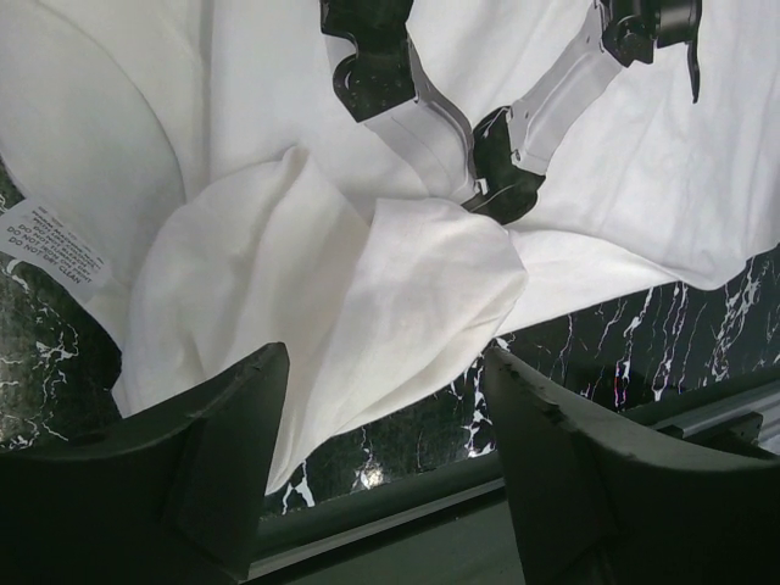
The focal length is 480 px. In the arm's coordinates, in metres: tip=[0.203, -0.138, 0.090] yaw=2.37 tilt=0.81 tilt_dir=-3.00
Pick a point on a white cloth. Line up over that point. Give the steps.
White cloth: at (315, 246)
Spot straight below the gripper: (311, 312)
Offset right in the picture ~ 0.008 m
Offset up in the picture ~ 0.025 m
Picture right, in the arm's axes = (cos(yaw), sin(yaw)) = (cos(2.37), sin(2.37)) = (-0.717, 0.697)
Picture up, in the arm's axes = (-sin(yaw), cos(yaw)) = (-0.697, -0.717)
Move = offset right * picture right + offset up * picture up = 0.008 * (-0.717, 0.697) + 0.025 * (-0.697, -0.717) = (-0.023, -0.012) m
New position = tip + move = (0.203, -0.138) + (-0.023, -0.012) = (0.180, -0.150) m
Distance to move = sqrt((-0.023)**2 + (-0.012)**2) = 0.026 m
Already lined up (within 0.02 m)? 0.026 >= 0.02, so no
